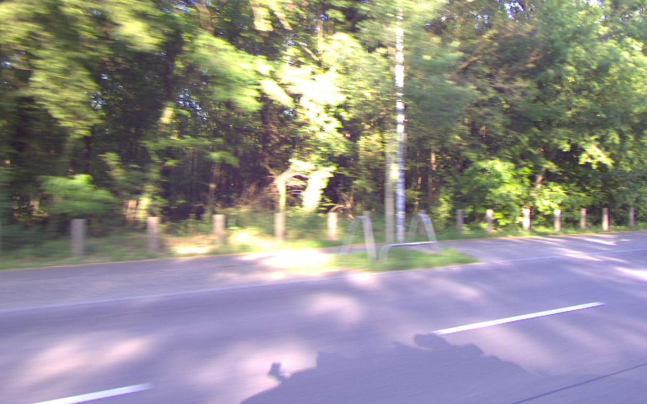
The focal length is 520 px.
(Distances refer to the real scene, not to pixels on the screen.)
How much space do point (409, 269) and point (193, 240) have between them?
5942mm

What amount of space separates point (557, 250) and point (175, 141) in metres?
10.1

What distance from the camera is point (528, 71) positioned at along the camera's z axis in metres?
19.9

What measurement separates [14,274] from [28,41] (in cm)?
490

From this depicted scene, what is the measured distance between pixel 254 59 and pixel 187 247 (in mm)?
4638

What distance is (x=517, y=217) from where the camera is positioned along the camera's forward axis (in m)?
21.9

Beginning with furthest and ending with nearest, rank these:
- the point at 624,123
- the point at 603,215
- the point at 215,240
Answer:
the point at 603,215, the point at 624,123, the point at 215,240

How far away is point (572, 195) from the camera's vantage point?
21.7 metres

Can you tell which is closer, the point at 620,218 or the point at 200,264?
the point at 200,264

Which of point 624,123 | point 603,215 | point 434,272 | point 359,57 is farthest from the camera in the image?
point 603,215

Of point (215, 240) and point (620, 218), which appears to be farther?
point (620, 218)

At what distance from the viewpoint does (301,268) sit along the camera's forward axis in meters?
8.95

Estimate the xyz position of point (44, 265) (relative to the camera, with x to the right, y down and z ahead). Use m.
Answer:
(-5.17, 1.14, 9.22)

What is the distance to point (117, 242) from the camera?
1174 cm

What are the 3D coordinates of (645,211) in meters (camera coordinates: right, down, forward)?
(13.77, 0.36, 23.76)

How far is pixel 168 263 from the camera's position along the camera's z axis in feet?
30.4

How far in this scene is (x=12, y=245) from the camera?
1082cm

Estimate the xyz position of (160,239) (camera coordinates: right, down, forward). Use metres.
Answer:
(-3.82, 0.85, 11.82)

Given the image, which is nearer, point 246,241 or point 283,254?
point 283,254

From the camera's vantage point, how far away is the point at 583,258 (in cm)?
1102

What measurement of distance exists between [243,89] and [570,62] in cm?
1270

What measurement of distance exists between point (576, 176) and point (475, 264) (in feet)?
49.6

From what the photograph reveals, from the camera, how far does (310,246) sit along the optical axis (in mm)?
12997
